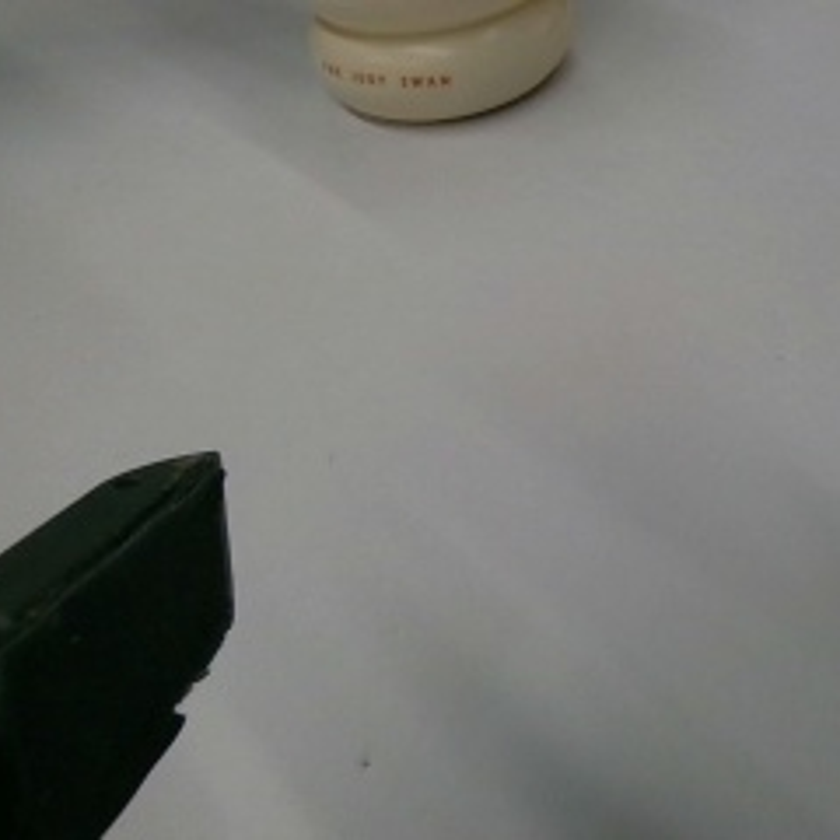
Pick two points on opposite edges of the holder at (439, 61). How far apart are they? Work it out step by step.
Actual size ≈ 9.1 cm
Edges: (316, 63), (561, 63)
Size in pixels = 561 − 316 = 245 px
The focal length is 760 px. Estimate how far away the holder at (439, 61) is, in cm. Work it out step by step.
Distance from the camera = focal length × actual size ÷ size in pixels = 760 × 9.1 ÷ 245 = 28.2 cm
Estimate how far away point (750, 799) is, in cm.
12.9
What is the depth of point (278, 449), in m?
0.19
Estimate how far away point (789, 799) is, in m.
0.13
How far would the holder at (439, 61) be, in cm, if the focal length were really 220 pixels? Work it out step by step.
Distance from the camera = focal length × actual size ÷ size in pixels = 220 × 9.1 ÷ 245 = 8.2 cm
